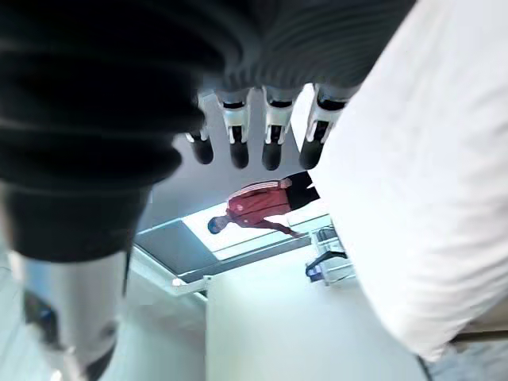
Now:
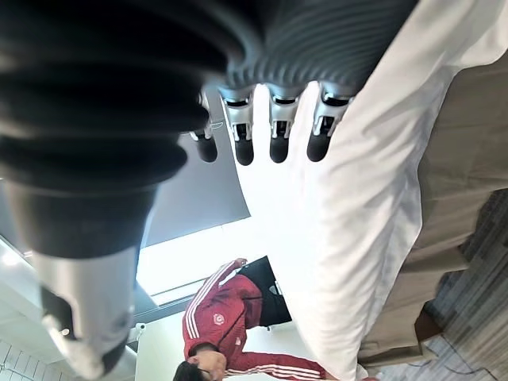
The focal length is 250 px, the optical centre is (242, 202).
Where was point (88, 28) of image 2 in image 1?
on the gripper
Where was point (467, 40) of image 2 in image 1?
out of view
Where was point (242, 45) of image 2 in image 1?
on the gripper
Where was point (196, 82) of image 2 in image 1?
on the gripper
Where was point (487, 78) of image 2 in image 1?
out of view
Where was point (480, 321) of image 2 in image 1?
out of view
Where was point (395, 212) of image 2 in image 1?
out of view
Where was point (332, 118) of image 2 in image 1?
on the gripper
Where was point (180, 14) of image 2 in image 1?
on the gripper
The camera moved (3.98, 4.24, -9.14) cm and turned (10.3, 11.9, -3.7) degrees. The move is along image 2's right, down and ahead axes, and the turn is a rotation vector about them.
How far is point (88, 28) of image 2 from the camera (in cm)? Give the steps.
Same point in image 1: it moves with the camera, so can't triangulate
Depth ≈ 4.3 cm
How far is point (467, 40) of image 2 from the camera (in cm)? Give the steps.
Same point in image 1: out of view, so can't triangulate
Depth ≈ 20.1 cm
